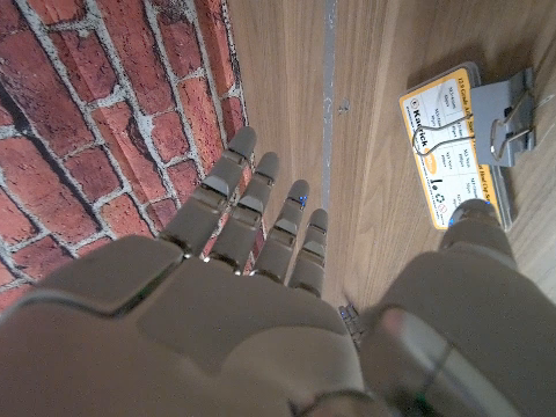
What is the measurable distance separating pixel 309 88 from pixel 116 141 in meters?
0.32

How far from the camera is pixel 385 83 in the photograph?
261mm

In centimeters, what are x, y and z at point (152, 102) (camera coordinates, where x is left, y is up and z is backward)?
(21.1, 16.4, -44.2)

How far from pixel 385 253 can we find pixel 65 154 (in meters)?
0.49

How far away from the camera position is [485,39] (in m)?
0.18

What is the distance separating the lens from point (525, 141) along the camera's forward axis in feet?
0.59

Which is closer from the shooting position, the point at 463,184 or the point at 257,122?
the point at 463,184

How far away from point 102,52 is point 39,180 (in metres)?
0.19

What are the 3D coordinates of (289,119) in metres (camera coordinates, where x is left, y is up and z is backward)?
(-0.019, 0.136, -0.435)

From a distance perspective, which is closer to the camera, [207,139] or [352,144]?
[352,144]

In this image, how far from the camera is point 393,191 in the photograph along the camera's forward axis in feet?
1.00

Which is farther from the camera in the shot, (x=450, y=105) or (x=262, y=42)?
(x=262, y=42)

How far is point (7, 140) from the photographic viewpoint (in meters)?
0.35

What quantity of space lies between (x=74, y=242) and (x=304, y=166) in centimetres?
42.7

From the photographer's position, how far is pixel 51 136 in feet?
1.22

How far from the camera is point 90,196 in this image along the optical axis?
44.6 centimetres

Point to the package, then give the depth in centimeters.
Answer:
(456, 152), 21.2 centimeters

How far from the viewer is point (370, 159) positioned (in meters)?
0.32
